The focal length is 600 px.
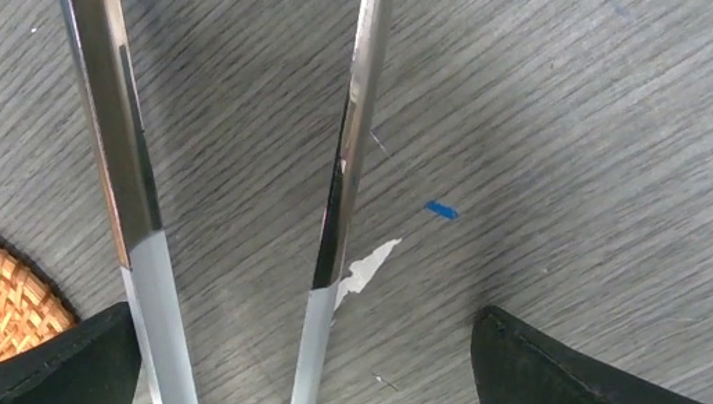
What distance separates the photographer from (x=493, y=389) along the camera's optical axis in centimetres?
13.2

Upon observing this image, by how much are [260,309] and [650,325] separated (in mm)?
96

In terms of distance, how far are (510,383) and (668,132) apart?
63mm

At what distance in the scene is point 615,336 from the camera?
150mm

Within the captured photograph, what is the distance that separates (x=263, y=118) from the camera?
0.14m

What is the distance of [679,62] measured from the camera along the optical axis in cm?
12.8

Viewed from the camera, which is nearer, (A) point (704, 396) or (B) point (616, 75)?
(B) point (616, 75)

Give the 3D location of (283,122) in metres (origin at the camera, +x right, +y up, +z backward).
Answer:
(-0.017, 0.018, -0.138)

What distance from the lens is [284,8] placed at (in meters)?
0.13

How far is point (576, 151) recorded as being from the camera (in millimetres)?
135

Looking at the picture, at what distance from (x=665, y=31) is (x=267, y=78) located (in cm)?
8.2

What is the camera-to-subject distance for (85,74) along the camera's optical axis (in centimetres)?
12.6

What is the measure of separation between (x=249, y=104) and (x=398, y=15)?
0.124 ft

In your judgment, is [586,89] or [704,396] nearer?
[586,89]

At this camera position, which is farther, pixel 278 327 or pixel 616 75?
pixel 278 327

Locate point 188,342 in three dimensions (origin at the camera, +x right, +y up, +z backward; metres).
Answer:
(-0.046, -0.039, -0.159)

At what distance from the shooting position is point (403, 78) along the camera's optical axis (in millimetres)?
133

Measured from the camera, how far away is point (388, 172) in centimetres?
14.0

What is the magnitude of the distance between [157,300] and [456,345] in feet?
0.25

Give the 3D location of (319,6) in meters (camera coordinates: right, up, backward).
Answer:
(-0.008, 0.041, -0.129)

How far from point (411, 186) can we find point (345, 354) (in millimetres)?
50
